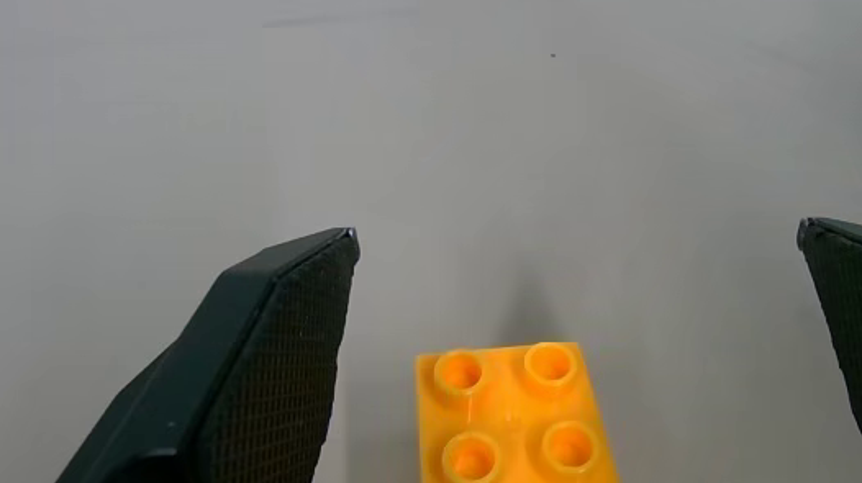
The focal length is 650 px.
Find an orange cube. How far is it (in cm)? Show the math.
Location: (512, 469)
Edge pixels: (420, 477), (614, 468)
Span in the image = √((614 - 420)² + (477 - 468)²) = 194 px
Actual span ≈ 3.5 cm
Distance = focal length · actual span / span in the image = 650 · 3.5 / 194 = 11.7 cm
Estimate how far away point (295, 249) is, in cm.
8.6
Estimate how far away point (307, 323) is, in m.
0.08
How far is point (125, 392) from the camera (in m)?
0.06
